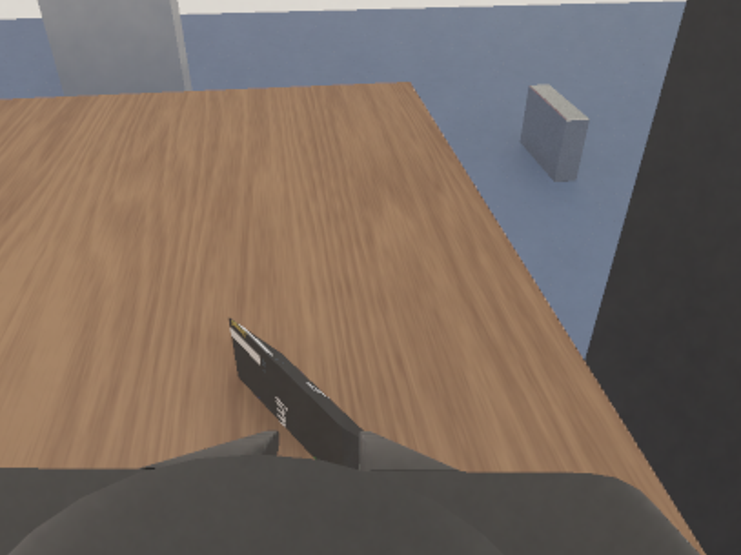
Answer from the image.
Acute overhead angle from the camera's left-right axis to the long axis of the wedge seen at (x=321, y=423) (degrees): 49
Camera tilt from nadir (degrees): 54
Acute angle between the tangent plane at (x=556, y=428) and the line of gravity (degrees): 90
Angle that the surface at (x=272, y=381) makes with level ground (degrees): 90
